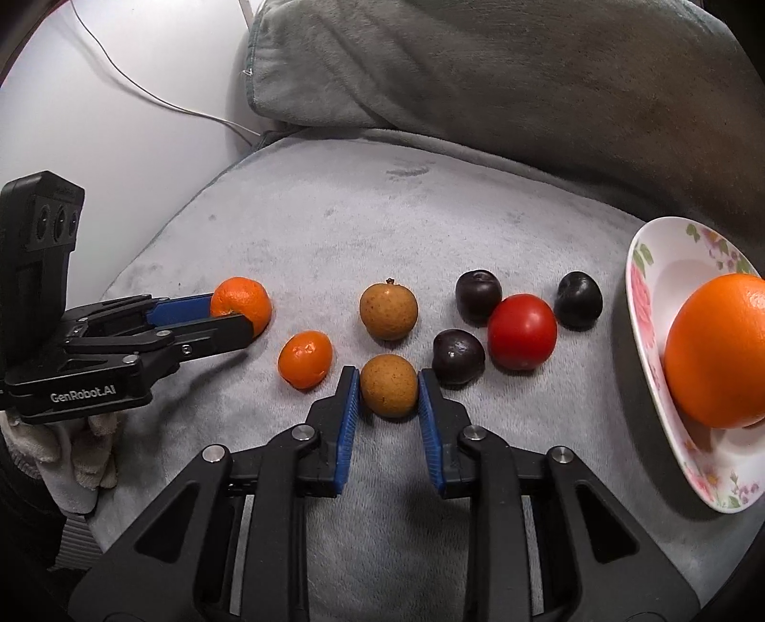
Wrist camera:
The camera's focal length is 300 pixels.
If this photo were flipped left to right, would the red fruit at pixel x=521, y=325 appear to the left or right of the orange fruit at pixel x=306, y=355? left
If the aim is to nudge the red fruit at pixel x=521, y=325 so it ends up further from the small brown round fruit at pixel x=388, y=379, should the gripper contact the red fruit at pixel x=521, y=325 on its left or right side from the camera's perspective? left
